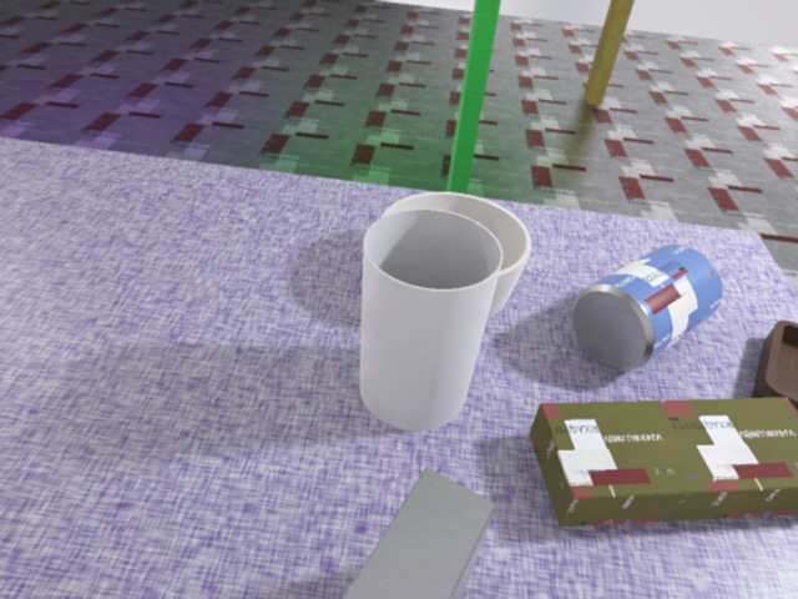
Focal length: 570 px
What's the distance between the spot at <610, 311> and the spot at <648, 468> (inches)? 5 in.
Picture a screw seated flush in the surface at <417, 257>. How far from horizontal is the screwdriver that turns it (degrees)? 1°.
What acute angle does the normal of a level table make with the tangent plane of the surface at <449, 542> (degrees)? 90°.
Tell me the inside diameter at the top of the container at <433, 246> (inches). 3 in.
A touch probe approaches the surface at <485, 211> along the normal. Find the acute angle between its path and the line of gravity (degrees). 84°.
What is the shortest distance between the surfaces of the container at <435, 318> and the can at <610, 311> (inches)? 4 in.
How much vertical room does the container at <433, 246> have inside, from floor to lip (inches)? 5 in.
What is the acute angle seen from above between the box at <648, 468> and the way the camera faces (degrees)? 81°.
